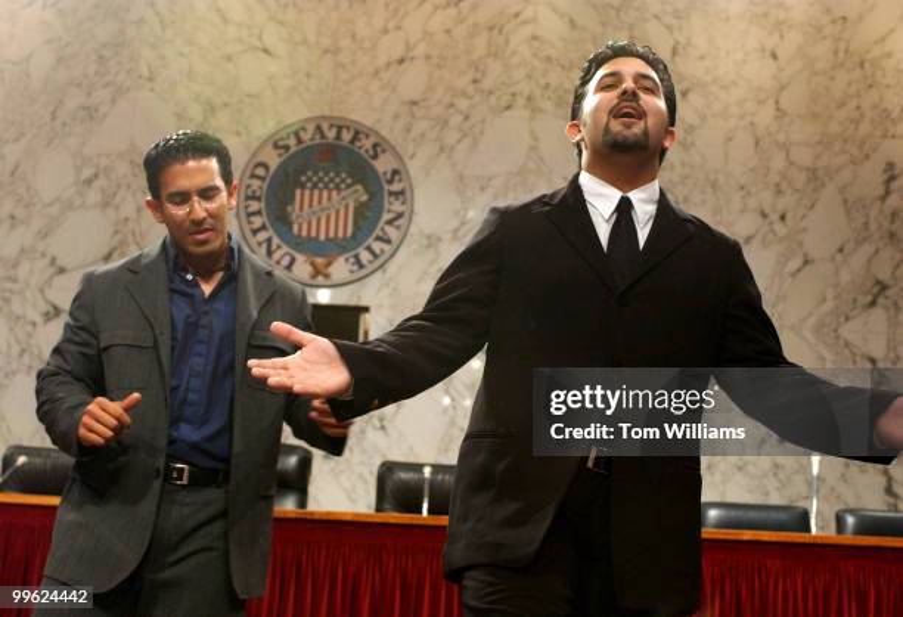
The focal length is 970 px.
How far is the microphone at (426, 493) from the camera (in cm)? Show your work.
Opposite edges: (427, 464), (426, 516)
Actual size across the line of sight ≈ 22.6 cm
Size in pixels = √((427 - 426)² + (516 - 464)²) = 52 px
Depth = focal length · actual size / size in pixels = 970 · 22.6 / 52 = 421.6 cm
